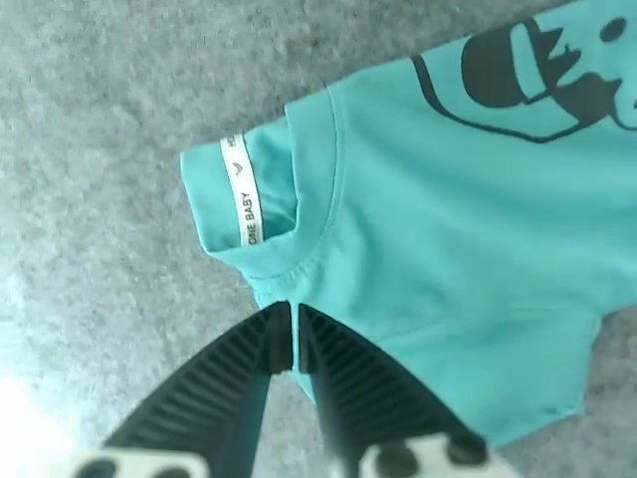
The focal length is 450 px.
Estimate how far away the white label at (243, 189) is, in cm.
19.6
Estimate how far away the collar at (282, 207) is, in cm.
19.7
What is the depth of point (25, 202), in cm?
22.3
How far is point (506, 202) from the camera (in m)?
0.201
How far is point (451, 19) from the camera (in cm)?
19.6
